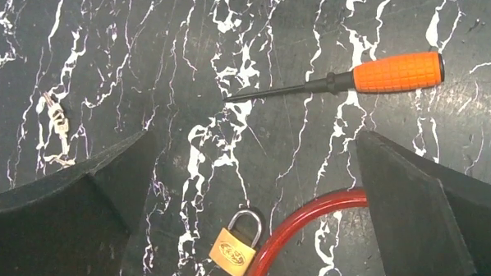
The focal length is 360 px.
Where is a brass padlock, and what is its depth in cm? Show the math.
Pixel: (232, 253)
Edge pixels: (222, 231), (256, 251)
Size in the image = √((256 - 222)² + (251 - 231)²) = 39 px
Real size ≈ 3.5 cm
Distance from the camera = focal length · real size / size in the image = 360 · 3.5 / 39 = 32.3 cm
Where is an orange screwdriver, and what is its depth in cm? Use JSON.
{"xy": [404, 72], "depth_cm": 26.0}
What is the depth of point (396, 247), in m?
0.108
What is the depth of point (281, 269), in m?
0.306
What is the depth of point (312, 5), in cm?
31.4
